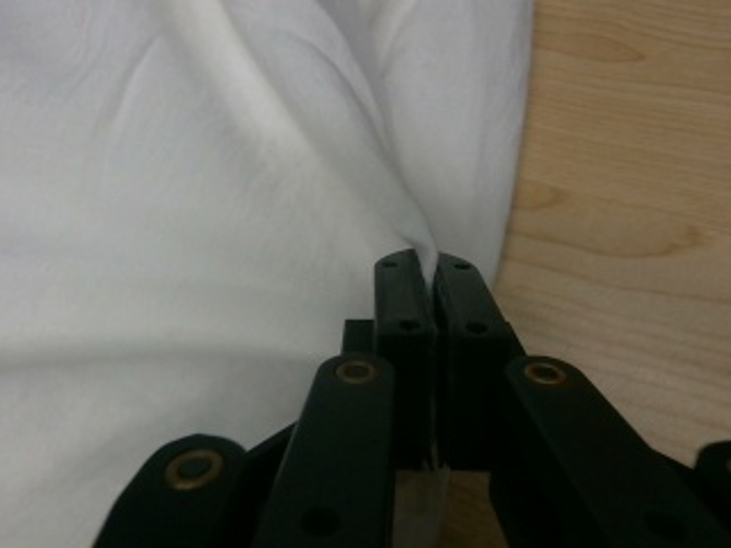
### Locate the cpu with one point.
I can't spot any cpu.

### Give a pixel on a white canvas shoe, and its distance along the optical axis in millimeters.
I don't see a white canvas shoe.

### Please report the distance between the lens and the cloth at [231, 172]. Reply in plain English.
The depth is 127 mm.

